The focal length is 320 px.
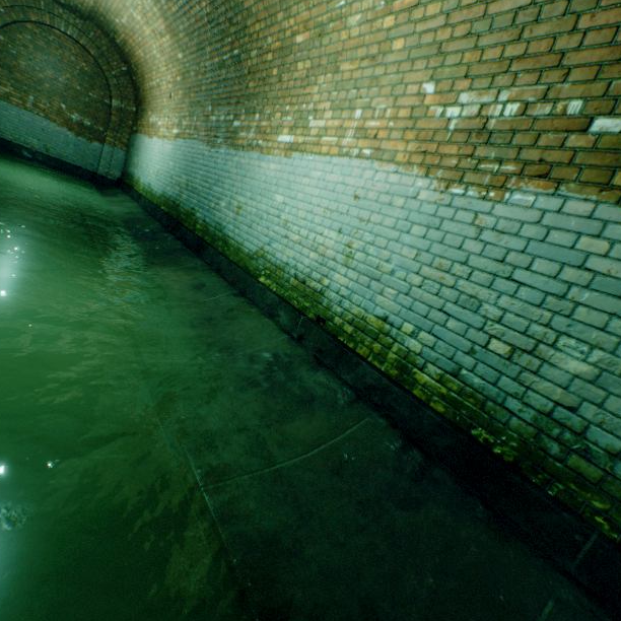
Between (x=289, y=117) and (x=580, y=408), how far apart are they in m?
4.23

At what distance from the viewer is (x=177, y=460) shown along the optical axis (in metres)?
1.91

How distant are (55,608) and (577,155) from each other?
3226 millimetres

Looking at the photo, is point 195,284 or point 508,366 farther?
point 195,284

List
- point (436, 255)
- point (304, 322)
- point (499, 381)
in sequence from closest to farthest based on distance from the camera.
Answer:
1. point (499, 381)
2. point (436, 255)
3. point (304, 322)

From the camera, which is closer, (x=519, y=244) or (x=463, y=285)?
(x=519, y=244)

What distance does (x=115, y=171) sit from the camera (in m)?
11.7

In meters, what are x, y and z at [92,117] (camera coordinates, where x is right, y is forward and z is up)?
(-7.49, 11.03, 6.66)

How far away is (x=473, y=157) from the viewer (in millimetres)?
2353

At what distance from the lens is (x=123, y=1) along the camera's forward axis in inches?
290

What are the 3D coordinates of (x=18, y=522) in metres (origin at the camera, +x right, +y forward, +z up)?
(-1.19, 1.34, -0.86)

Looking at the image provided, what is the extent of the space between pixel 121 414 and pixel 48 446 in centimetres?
43

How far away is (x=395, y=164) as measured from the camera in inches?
113

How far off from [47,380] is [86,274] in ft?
7.80

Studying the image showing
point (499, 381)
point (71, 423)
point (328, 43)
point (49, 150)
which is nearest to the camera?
point (71, 423)

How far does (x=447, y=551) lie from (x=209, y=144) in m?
6.71

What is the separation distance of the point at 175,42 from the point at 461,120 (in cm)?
731

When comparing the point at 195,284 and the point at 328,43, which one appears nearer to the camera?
the point at 328,43

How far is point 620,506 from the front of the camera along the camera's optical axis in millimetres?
1616

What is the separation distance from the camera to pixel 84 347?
8.58ft

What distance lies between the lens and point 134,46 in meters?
8.86

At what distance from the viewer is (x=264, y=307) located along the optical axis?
386 centimetres

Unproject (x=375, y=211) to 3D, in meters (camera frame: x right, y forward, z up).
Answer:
(0.60, 2.96, 0.91)
